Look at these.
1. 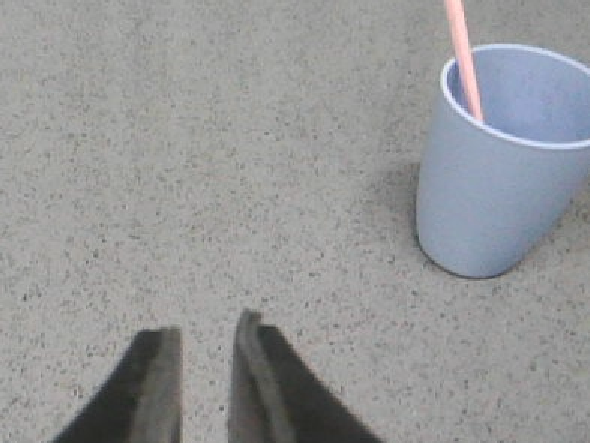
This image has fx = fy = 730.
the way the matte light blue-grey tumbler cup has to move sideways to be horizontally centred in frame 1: left.
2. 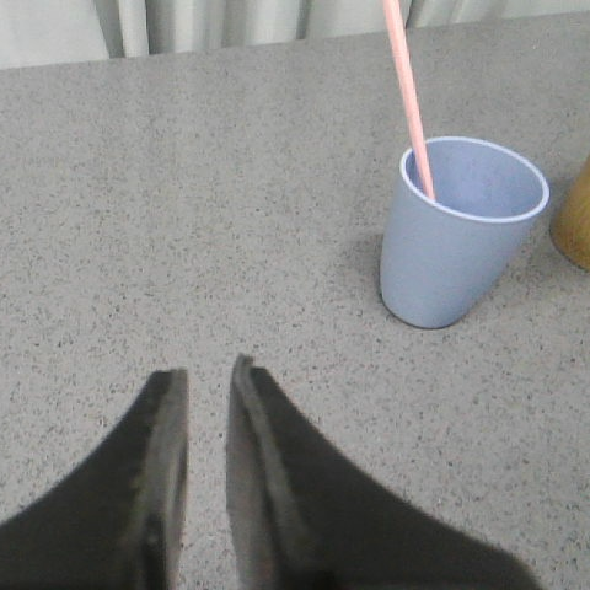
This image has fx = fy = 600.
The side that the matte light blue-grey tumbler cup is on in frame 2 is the right.
